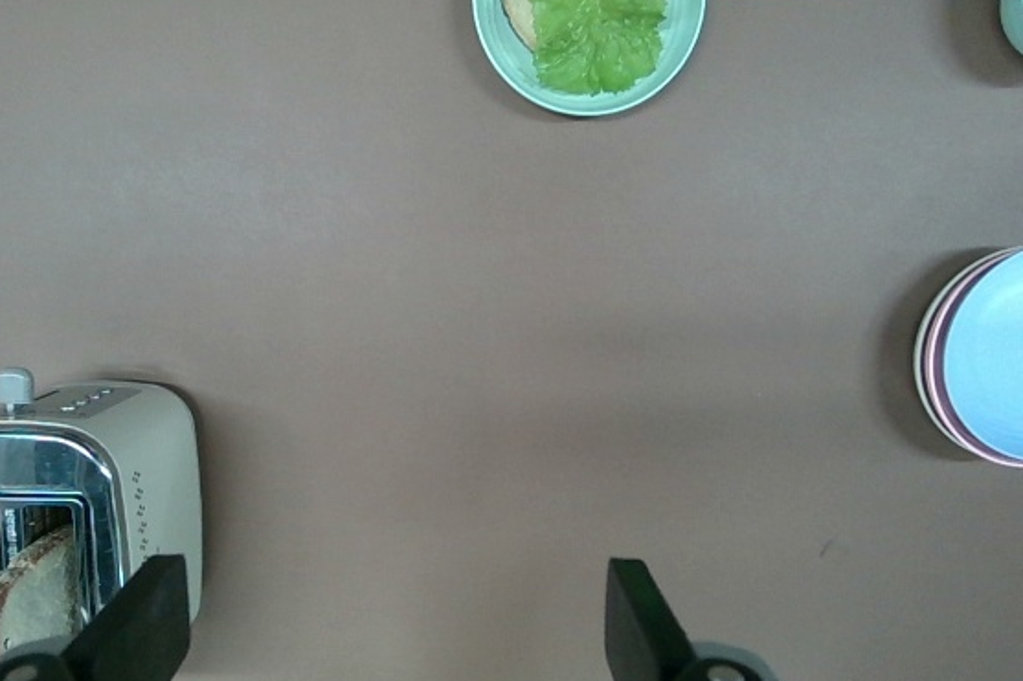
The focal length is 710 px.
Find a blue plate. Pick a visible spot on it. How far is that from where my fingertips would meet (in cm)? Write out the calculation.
Where the fingertips would meet: pixel (396, 601), depth ≈ 16.4 cm
Blue plate: pixel (983, 342), depth ≈ 61.1 cm
Forward = object depth − fingertip depth = 61.1 − 16.4 = 44.7 cm
Right of the fingertips ≈ 48.0 cm
Down from the fingertips ≈ -5.4 cm
Distance = √(forward² + right² + down²) = √(44.7² + 48.0² + (-5.4)²) = 65.8 cm
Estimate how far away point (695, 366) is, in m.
0.66
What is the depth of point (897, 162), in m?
0.65
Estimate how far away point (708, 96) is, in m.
0.64
